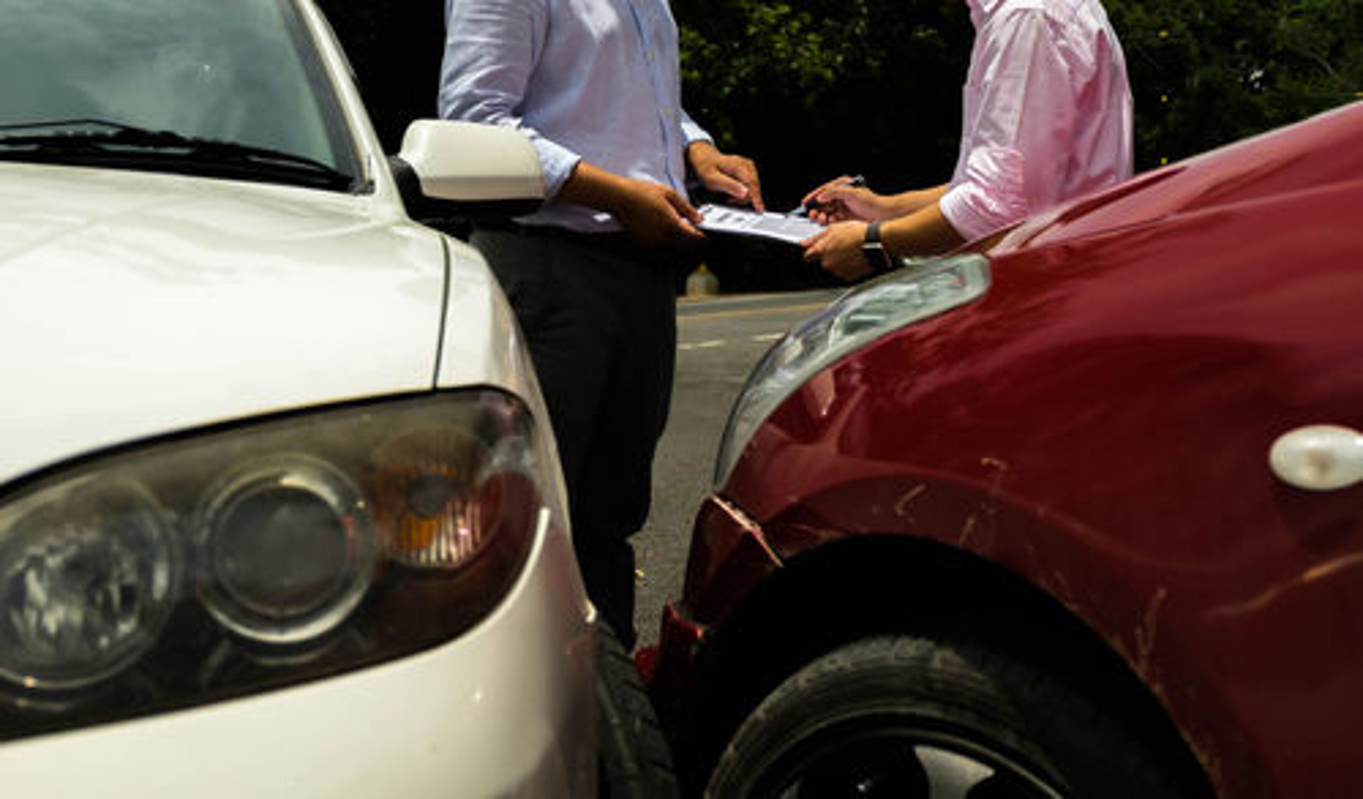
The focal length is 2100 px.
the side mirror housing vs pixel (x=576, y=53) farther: Pixel (x=576, y=53).
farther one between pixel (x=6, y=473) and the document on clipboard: The document on clipboard.
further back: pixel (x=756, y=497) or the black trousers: The black trousers.
